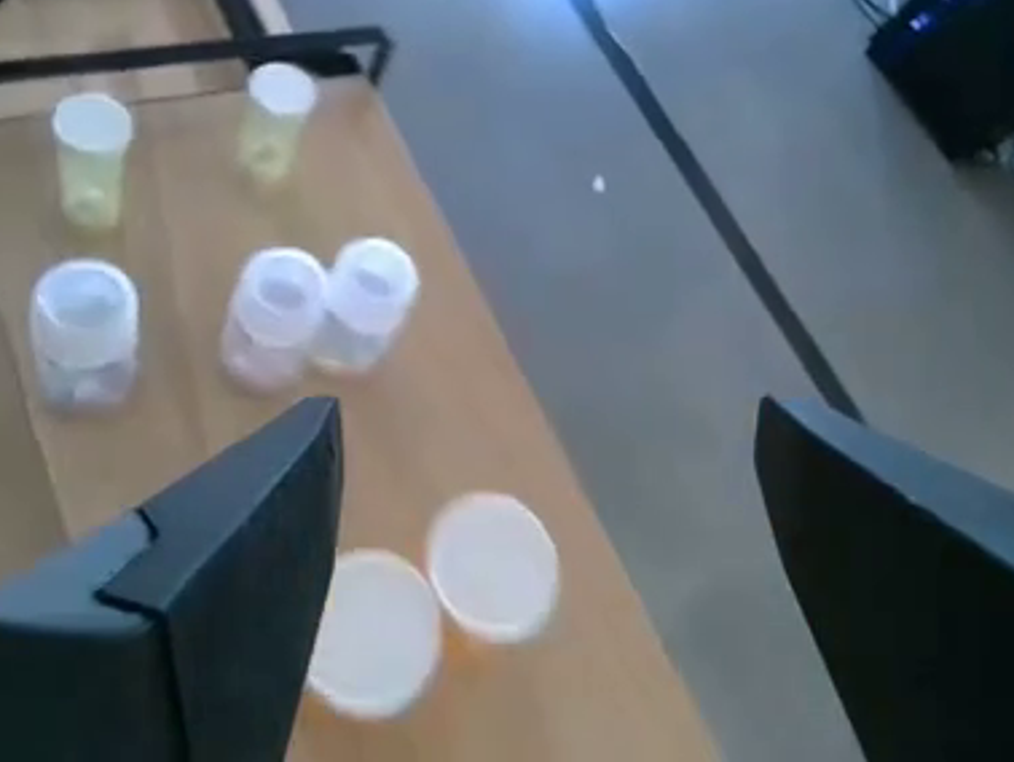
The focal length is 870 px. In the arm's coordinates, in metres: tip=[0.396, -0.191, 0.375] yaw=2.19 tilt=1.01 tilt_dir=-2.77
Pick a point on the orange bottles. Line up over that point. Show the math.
Orange bottles: pixel (486, 562)
Spot straight below the gripper: (212, 755)
Offset right in the image: about 0.057 m
Offset up in the image: about 0.037 m
Image right, in the arm's axes = (cos(yaw), sin(yaw)) = (cos(2.19), sin(2.19)) = (-0.580, 0.814)
Image up, in the arm's axes = (-sin(yaw), cos(yaw)) = (-0.814, -0.580)
Move = offset right * image right + offset up * image up = 0.057 * (-0.580, 0.814) + 0.037 * (-0.814, -0.580) = (-0.063, 0.025) m
New position = tip + move = (0.396, -0.191) + (-0.063, 0.025) = (0.333, -0.166) m
Length of the move = sqrt((-0.063)^2 + 0.025^2) = 0.068 m
Already lined up (within 0.02 m)? 0.068 >= 0.02, so no
